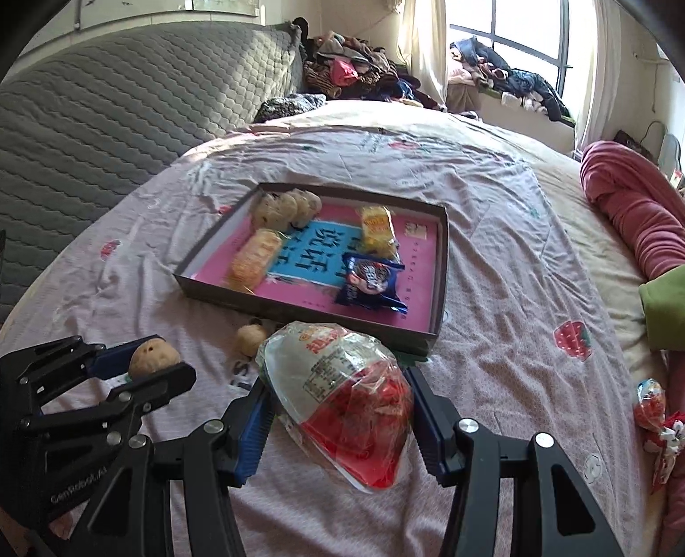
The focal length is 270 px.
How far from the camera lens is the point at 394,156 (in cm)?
56.6

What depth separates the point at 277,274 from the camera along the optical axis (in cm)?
31.6

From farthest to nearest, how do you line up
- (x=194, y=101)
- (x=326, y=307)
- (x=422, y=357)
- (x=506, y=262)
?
(x=194, y=101) > (x=506, y=262) > (x=326, y=307) > (x=422, y=357)

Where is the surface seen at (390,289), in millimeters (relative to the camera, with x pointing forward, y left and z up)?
(263, -47, -10)

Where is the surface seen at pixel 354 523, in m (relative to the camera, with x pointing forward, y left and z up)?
(0.129, -0.008, -0.165)

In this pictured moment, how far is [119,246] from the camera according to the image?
36.1 centimetres

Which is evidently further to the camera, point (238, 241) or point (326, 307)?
point (238, 241)

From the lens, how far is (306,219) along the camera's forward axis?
37.4cm

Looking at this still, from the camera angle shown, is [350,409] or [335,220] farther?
[335,220]

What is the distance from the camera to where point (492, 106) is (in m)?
1.887

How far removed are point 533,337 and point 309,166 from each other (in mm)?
494

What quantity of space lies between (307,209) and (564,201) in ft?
2.147

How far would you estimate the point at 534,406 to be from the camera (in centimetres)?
18.4

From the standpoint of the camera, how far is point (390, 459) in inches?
2.82

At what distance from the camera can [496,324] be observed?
256 millimetres

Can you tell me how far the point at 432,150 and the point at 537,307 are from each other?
52.1 cm

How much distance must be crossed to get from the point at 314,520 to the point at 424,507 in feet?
0.259

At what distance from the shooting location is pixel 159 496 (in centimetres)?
4.7

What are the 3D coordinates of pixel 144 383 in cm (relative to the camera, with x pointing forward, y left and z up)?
(10.4, 10.2, -5.1)

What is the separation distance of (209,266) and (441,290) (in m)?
0.286

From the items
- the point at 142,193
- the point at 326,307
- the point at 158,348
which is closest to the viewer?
the point at 158,348

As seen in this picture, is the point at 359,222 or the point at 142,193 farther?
the point at 142,193

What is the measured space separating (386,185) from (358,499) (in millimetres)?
458
